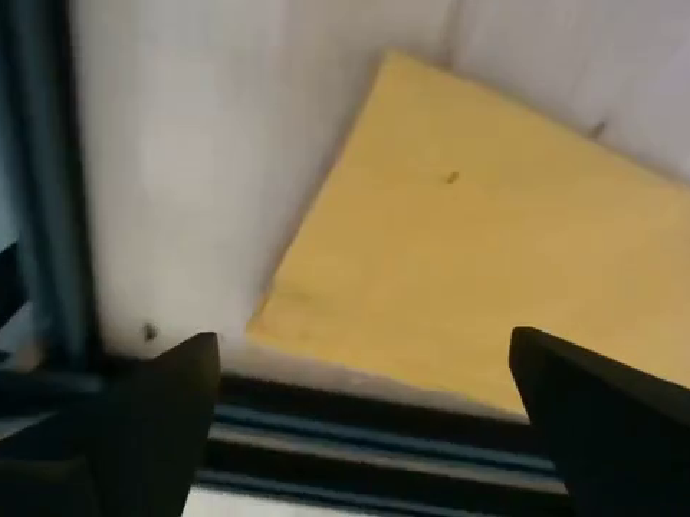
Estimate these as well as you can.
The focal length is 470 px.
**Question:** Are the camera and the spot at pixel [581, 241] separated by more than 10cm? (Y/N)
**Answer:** Y

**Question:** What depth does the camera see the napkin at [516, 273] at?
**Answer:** 19.9cm

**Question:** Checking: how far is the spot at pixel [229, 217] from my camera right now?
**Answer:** 19.1cm

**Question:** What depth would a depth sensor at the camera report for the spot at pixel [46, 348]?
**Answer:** 20.9cm

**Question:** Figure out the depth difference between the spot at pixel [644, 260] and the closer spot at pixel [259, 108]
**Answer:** 3.1cm

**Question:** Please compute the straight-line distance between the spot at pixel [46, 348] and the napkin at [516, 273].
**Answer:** 21.5cm

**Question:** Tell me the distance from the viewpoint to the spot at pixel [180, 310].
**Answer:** 22.0cm

